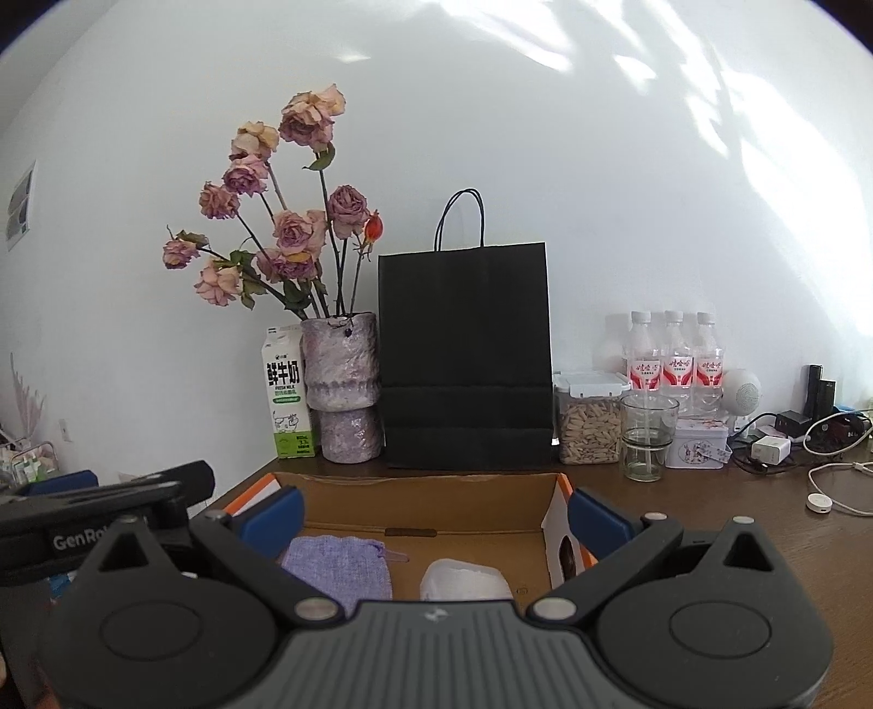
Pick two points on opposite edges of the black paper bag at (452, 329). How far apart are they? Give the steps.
True size ≈ 24.6 cm
Edges: (380, 330), (549, 328)
Apparent size = √((549 - 380)² + (330 - 328)²) = 169 px
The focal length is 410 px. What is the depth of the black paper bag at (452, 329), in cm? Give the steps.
Depth = focal length · true size / apparent size = 410 · 24.6 / 169 = 59.7 cm
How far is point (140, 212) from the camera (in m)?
0.759
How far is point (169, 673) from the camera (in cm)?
3.5
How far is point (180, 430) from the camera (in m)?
0.869
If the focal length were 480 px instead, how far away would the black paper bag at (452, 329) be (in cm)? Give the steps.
Depth = focal length · true size / apparent size = 480 · 24.6 / 169 = 69.9 cm
